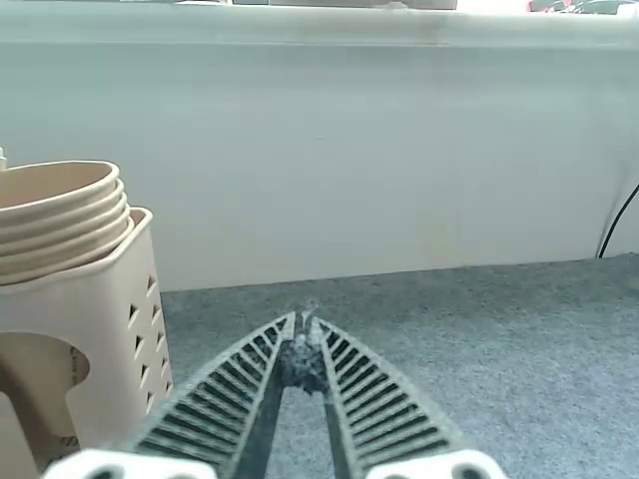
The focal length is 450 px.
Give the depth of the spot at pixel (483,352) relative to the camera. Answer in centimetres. around 37.8 centimetres
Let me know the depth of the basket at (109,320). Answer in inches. around 7.1 inches
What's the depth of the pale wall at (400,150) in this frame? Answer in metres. around 0.459 metres
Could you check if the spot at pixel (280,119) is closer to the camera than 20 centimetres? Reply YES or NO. NO
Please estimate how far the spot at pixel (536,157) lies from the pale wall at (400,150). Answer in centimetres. around 15.3 centimetres
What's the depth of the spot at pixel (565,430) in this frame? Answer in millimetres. around 300 millimetres
